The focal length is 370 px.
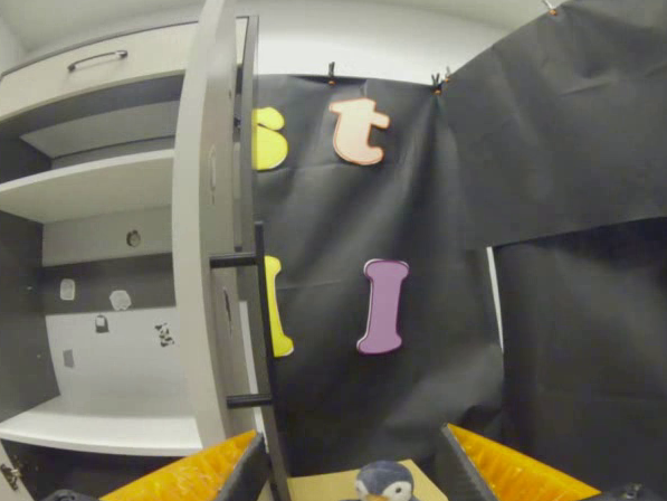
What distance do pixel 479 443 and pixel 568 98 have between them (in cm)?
83.4

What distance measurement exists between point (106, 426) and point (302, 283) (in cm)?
63.9

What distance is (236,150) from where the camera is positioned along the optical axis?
1.509ft

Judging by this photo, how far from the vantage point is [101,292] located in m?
0.590

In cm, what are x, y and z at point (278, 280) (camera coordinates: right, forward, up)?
(-14.7, 95.0, -8.8)

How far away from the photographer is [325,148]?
1029mm

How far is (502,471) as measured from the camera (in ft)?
0.295

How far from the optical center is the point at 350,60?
1.191m

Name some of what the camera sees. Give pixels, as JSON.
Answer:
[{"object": "black handle", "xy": [263, 330]}]

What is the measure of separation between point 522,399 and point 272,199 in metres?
0.924

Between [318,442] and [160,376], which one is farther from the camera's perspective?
[318,442]

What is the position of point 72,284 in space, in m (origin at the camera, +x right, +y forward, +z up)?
(-0.514, 0.562, -0.057)

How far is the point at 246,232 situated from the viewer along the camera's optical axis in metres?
0.433

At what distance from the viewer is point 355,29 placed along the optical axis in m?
1.362

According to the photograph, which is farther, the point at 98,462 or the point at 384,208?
the point at 384,208

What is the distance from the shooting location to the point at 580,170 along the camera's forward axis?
1.975 feet

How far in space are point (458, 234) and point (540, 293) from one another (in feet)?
1.142

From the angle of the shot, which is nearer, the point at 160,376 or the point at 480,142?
the point at 160,376
